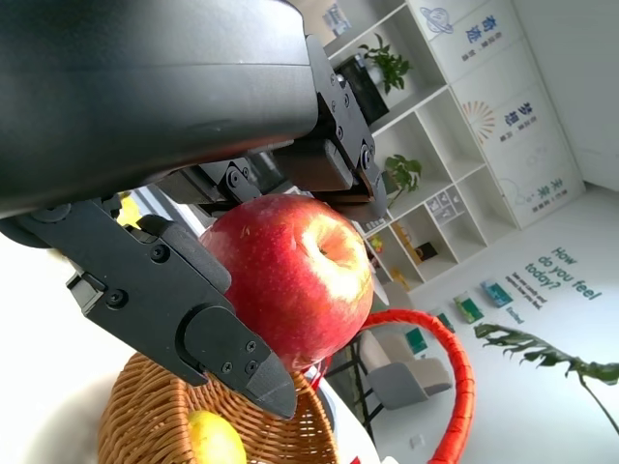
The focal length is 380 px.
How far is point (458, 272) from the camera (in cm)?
392.3
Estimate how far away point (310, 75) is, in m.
0.093
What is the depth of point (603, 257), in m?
3.061
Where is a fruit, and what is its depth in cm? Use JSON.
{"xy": [216, 440], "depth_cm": 23.1}
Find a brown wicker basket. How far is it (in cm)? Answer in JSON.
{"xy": [142, 430], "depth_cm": 18.4}
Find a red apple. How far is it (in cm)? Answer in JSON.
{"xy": [295, 258], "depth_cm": 12.8}
